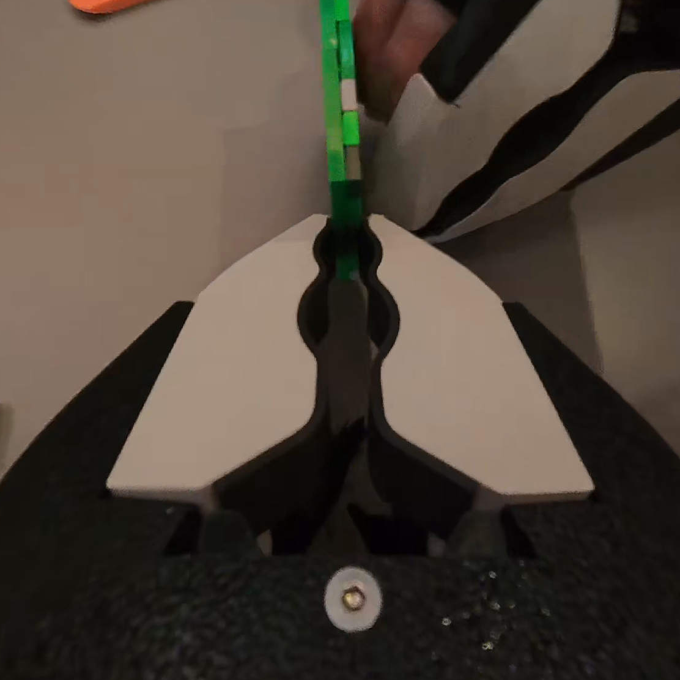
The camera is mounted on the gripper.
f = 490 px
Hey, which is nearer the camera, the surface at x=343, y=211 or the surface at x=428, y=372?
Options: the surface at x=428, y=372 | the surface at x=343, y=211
the surface at x=428, y=372

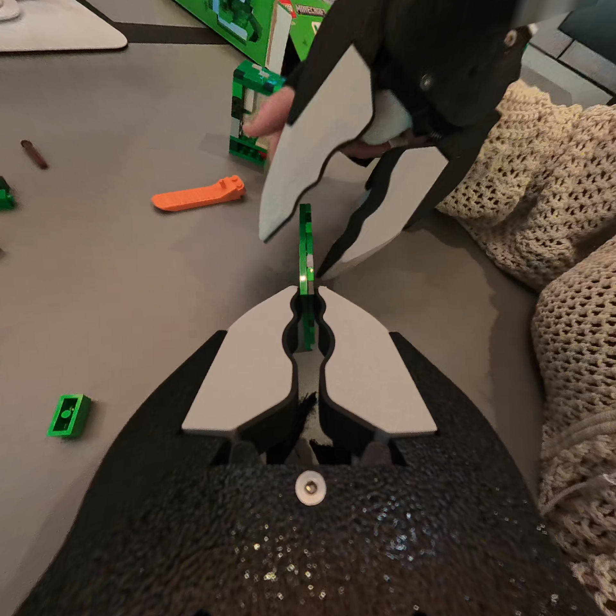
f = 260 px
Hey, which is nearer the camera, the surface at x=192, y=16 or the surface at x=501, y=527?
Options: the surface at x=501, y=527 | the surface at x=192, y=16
the surface at x=501, y=527

